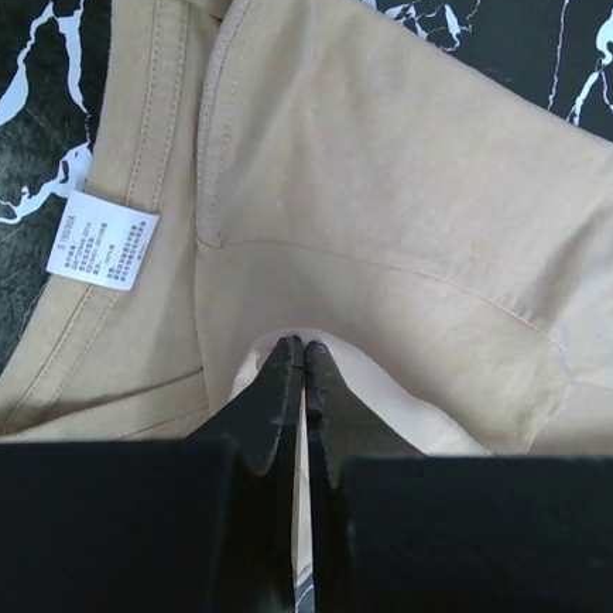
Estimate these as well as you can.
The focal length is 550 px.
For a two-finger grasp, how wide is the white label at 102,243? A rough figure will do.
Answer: Roughly 0.03 m
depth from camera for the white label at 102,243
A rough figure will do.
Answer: Roughly 0.19 m
